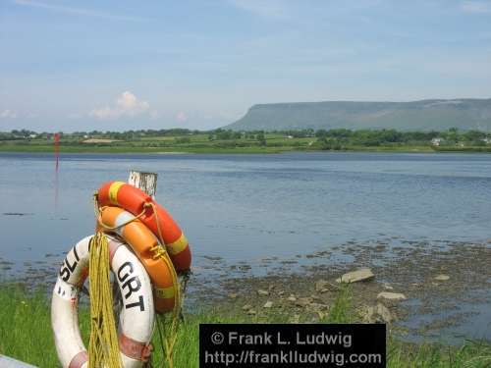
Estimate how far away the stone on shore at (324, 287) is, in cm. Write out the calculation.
Edges: (315, 286), (331, 286)
Physical size ~ 30.4 cm
Size in pixels = 331 - 315 = 16 px
Focal length ~ 700 px
Depth = focal length * physical size / size in pixels = 700 * 30.4 / 16 = 1330.0 cm
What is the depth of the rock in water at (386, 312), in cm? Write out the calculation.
Edges: (376, 305), (393, 322)
Physical size ~ 36.4 cm
Size in pixels = sqrt((393 - 376)**2 + (322 - 305)**2) = 24 px
Depth = focal length * physical size / size in pixels = 700 * 36.4 / 24 = 1061.7 cm
